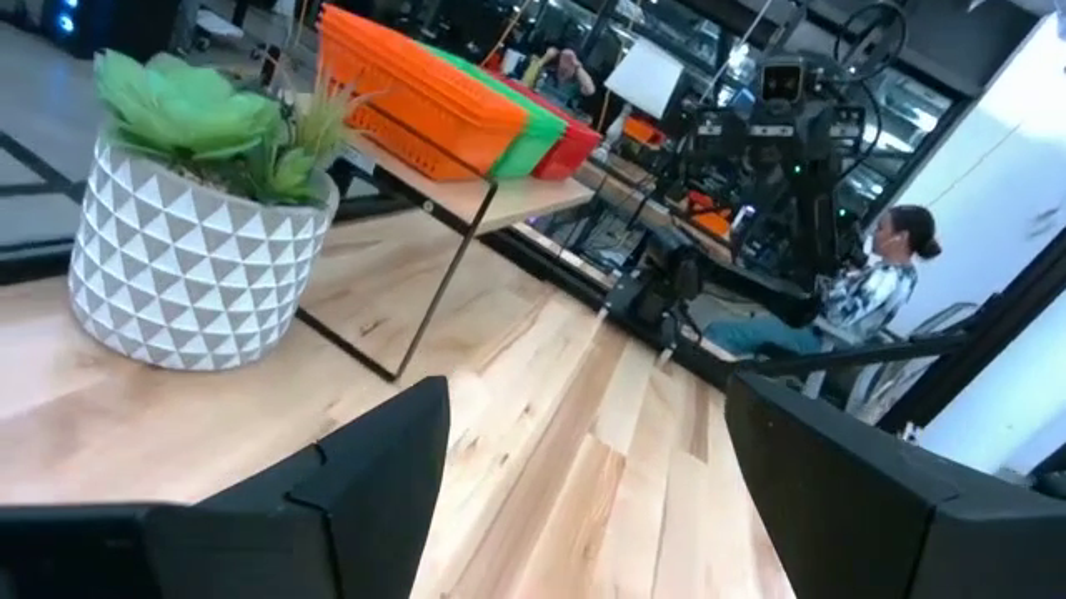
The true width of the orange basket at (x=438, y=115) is 7.6 cm.
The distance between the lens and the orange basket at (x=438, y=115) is 39.0 cm.
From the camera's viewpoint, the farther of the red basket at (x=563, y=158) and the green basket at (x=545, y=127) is the red basket.
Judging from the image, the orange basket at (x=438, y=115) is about 15.9 cm long.
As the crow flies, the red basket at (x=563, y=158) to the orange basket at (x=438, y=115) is 28.3 cm.
